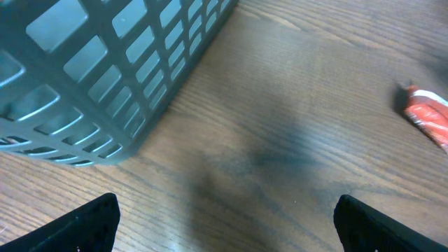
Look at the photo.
**how far ahead of the gripper tips is the orange-red snack wrapper along its axis
No need to be exact.**
About 15 cm.

**Tell me how the hand must move, in its own frame, to be at the grey basket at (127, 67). No need to be exact.**
Shift 6 cm to the left, 4 cm up and 7 cm forward.

**Identify whether the orange-red snack wrapper is left or right of the gripper in the image.**
Right, judging by the image.

